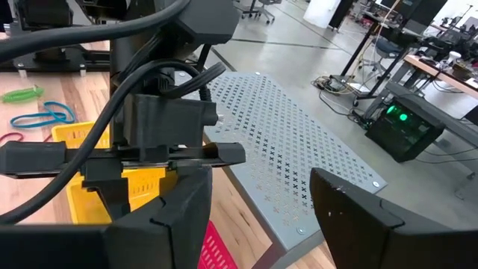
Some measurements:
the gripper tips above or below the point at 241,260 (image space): Above
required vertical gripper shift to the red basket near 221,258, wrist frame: Down: 0.205 meters
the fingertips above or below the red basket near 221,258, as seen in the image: Above
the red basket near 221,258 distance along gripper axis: 0.143 meters
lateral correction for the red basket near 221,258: Left: 0.034 meters
